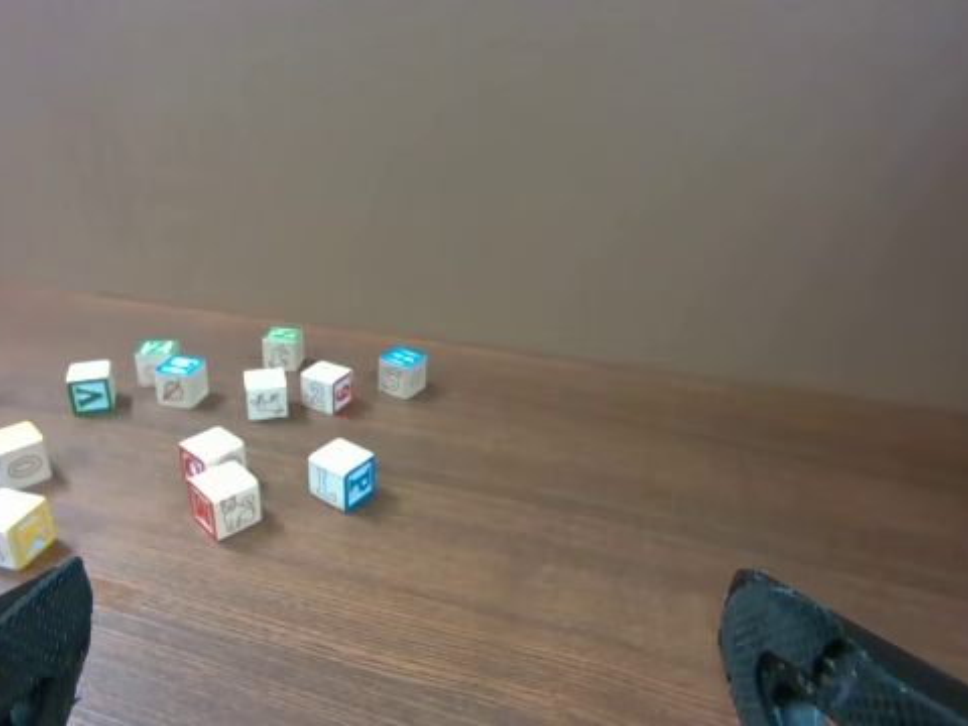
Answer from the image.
Relative to the end effector, the blue-faced cube seen at (343, 464) falls on the left.
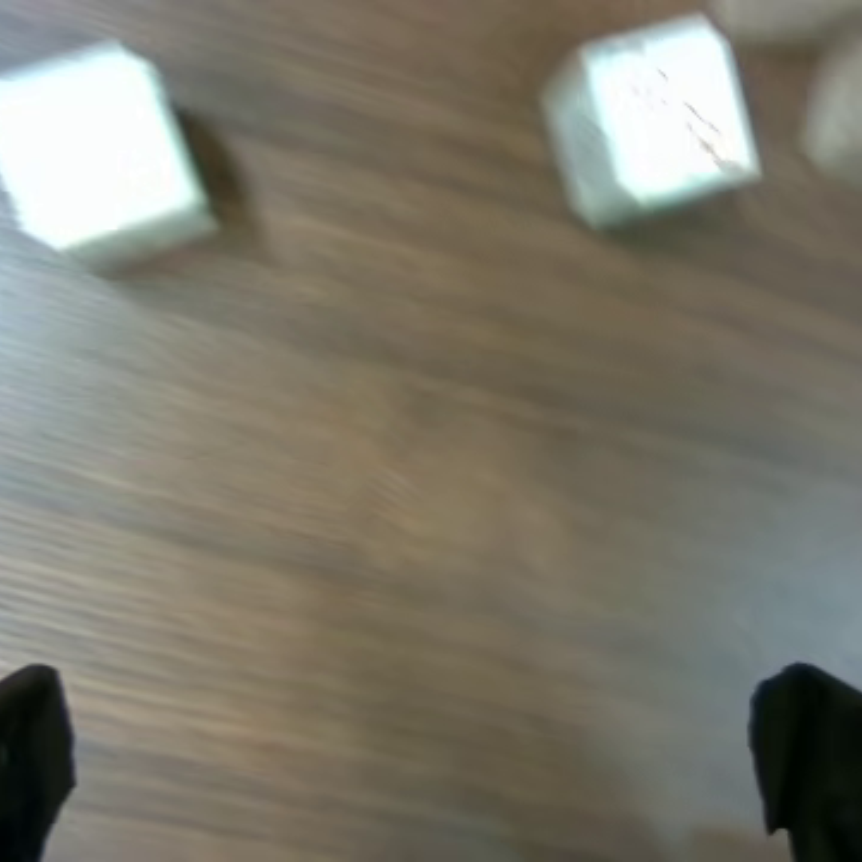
Relative to the end effector, the pale cube seen at (75, 118) falls on the left.
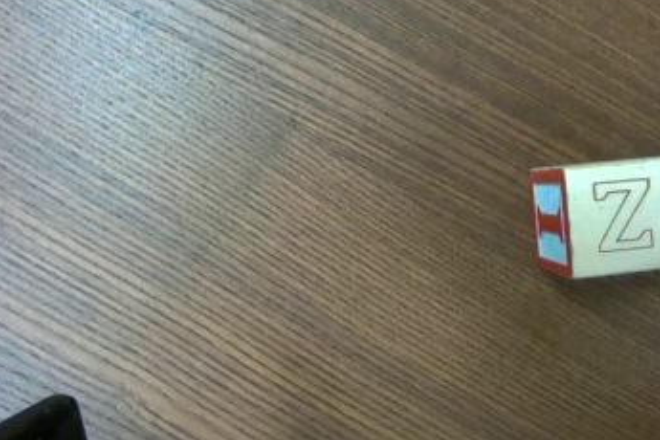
Relative to the end effector, the pale cube seen at (605, 201) falls on the right.
